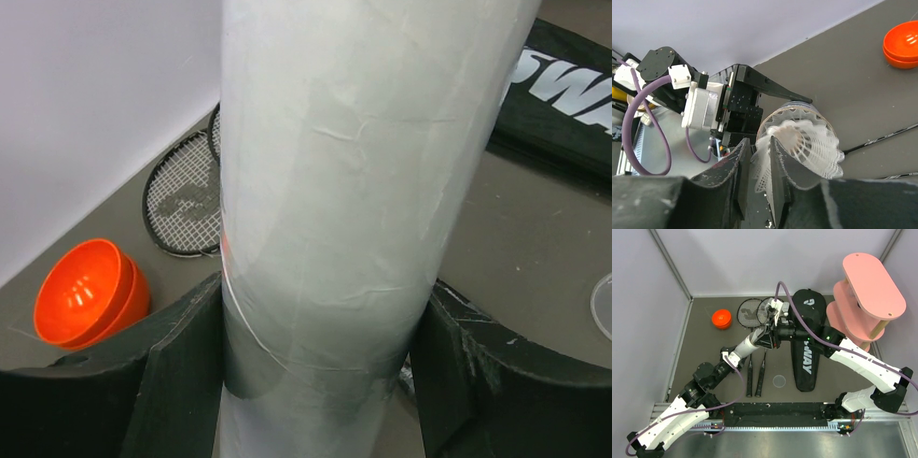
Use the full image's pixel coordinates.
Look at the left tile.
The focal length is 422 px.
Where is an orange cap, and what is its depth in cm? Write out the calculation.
Location: (90, 291)
Opposite edges: (40, 336), (122, 253)
Size in the image = sqrt((122 - 40)^2 + (336 - 253)^2) = 117 px
Actual size: about 11.3 cm
Depth = focal length * actual size / size in the image = 422 * 11.3 / 117 = 40.8 cm
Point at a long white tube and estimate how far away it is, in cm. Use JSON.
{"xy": [364, 184], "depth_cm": 7.5}
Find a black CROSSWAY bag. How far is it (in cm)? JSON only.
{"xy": [591, 98], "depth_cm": 39.7}
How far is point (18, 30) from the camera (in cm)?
50.9
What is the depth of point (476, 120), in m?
0.076
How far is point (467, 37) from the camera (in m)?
0.065
